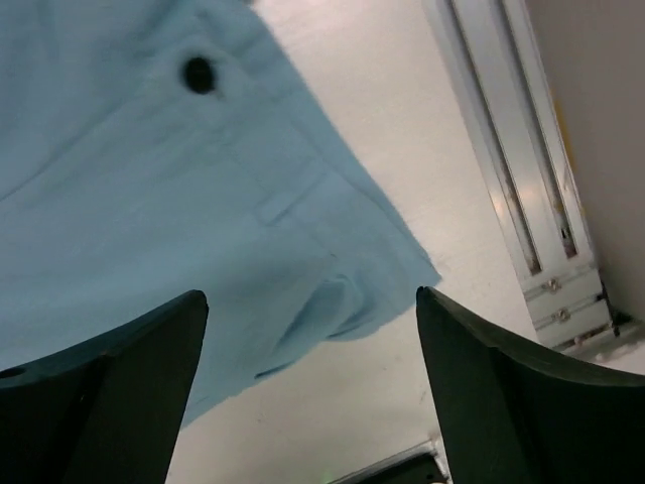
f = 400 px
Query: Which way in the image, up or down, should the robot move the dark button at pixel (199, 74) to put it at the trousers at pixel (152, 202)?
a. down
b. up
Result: a
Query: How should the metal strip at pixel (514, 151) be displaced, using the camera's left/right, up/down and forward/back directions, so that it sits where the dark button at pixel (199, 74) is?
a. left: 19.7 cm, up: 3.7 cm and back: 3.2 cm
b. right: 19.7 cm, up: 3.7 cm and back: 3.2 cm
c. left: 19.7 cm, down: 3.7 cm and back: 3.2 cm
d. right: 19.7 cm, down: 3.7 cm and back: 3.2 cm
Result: a
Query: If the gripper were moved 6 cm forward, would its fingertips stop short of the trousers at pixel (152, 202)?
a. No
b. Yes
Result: b
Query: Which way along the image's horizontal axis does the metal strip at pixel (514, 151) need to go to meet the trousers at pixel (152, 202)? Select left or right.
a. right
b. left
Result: b
